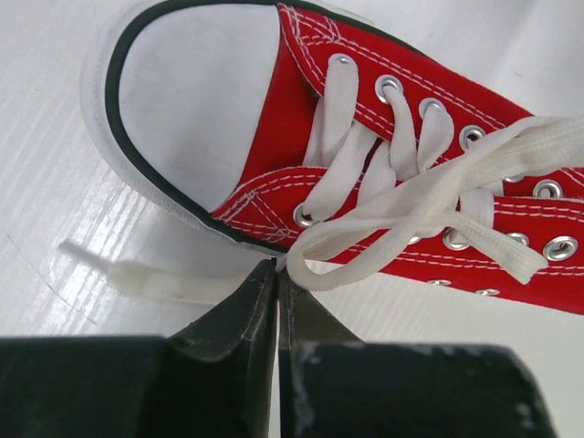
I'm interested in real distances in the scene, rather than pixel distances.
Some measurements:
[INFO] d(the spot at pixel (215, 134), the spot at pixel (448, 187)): 0.067 meters.
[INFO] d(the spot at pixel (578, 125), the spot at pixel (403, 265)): 0.062 meters.
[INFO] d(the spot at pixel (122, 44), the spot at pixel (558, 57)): 0.201 meters.
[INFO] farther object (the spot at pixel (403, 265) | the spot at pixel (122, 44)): The spot at pixel (403, 265).
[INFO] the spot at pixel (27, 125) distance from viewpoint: 0.138 meters.
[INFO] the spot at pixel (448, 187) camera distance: 0.109 meters.
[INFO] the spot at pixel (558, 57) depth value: 0.194 meters.
